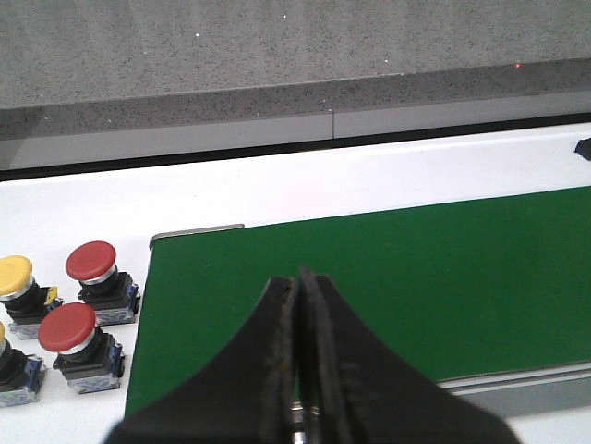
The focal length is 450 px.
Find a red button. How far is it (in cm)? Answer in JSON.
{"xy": [90, 259], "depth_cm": 35.7}
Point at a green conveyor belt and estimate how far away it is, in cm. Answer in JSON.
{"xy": [475, 287], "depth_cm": 32.3}
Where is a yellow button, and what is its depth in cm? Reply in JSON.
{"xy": [15, 267], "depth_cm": 35.5}
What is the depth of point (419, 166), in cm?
52.9
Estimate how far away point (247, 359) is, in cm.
7.4
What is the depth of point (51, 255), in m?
0.460
